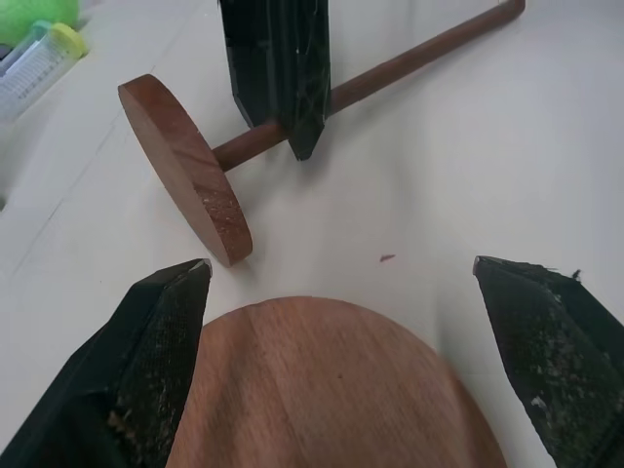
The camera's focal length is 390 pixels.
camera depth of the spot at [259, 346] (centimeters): 15.3
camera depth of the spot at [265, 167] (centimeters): 22.5
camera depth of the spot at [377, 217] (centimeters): 18.6
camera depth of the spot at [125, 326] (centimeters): 6.6
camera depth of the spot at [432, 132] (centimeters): 20.7
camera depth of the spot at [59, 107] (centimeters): 32.4
